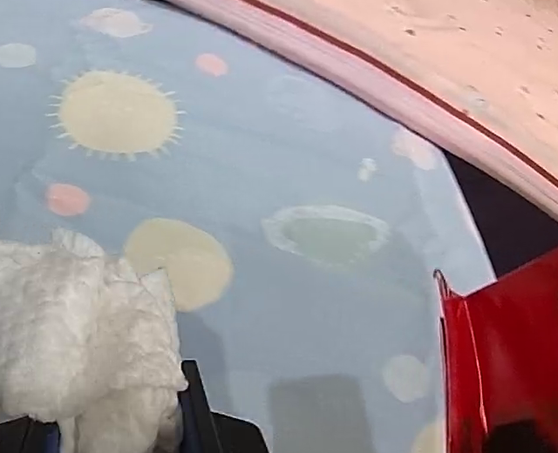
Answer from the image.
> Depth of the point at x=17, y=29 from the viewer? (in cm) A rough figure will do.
Roughly 28 cm
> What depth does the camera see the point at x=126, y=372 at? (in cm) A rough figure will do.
Roughly 10 cm
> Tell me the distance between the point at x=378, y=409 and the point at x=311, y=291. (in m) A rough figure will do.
Roughly 0.06 m
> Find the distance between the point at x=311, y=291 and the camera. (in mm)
Roughly 248 mm
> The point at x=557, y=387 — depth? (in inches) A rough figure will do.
Roughly 5 in
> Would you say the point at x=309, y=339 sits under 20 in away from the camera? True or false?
True
